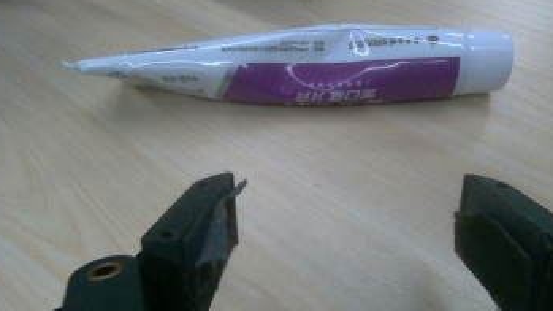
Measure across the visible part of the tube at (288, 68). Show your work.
Physical size ≈ 3.2 cm
Endpoints: (288, 30), (288, 103)
Size in pixels = 103 - 30 = 73 px
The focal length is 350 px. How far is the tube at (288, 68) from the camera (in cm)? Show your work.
Depth = focal length × physical size / size in pixels = 350 × 3.2 / 73 = 15.3 cm
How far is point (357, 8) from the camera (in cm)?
21.1
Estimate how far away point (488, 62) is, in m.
0.149
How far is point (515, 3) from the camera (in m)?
0.201
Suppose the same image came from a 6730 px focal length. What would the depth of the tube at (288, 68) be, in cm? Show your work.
Depth = focal length × physical size / size in pixels = 6730 × 3.2 / 73 = 295.0 cm
